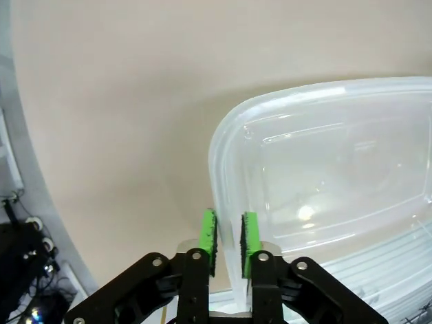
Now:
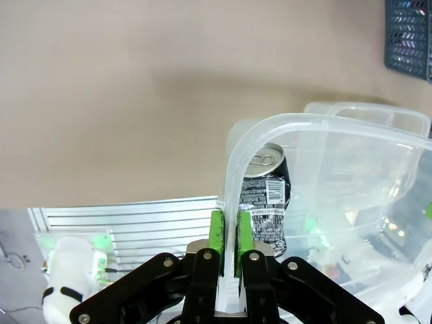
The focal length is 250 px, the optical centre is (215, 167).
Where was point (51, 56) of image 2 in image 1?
[266, 34]
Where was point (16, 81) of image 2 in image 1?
[192, 80]
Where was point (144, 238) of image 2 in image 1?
hidden
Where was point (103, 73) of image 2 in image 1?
[353, 64]
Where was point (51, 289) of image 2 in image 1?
out of view
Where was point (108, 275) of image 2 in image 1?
out of view
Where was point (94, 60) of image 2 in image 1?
[338, 44]
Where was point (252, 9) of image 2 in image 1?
out of view
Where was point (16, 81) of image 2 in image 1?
[194, 80]
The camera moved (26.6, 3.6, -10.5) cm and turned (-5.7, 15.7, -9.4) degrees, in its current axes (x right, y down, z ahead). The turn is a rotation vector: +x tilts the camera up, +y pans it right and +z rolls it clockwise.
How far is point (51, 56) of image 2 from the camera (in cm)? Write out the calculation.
Same point in image 1: (266, 34)
Lens distortion: too large to triangulate
Depth by eye: about 30.1 cm
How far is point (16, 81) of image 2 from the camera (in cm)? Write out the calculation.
Same point in image 1: (194, 80)
Lens distortion: too large to triangulate
Depth by eye: about 29.8 cm
